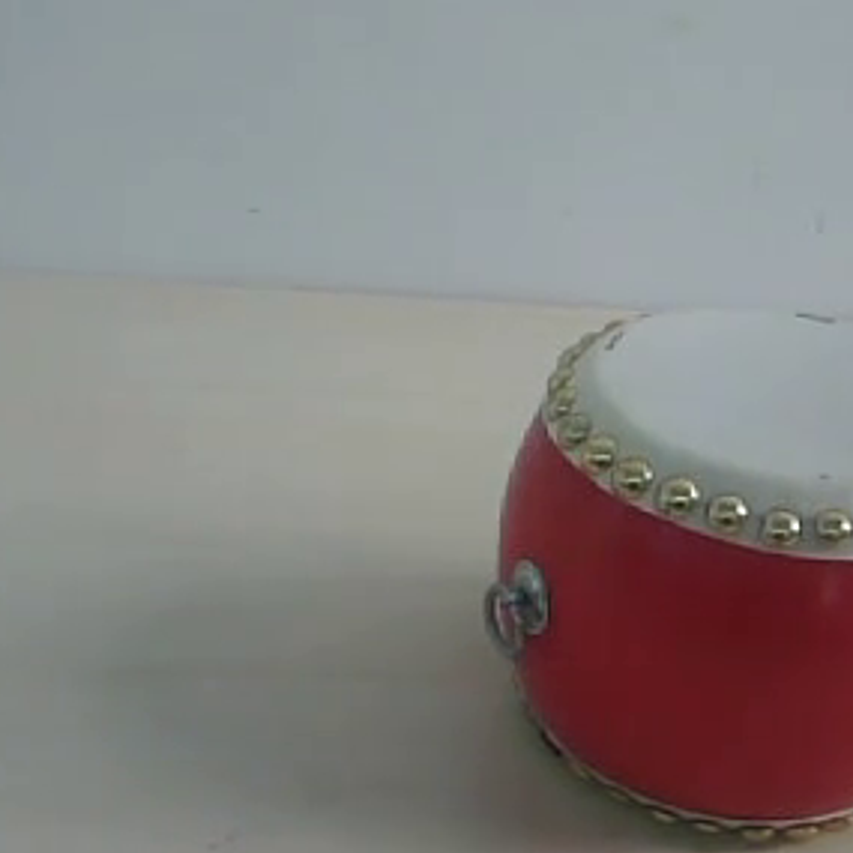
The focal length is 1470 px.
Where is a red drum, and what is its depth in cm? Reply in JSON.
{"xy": [761, 570], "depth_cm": 34.1}
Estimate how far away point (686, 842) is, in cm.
39.9
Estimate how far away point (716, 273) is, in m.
0.70
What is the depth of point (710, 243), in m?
0.69
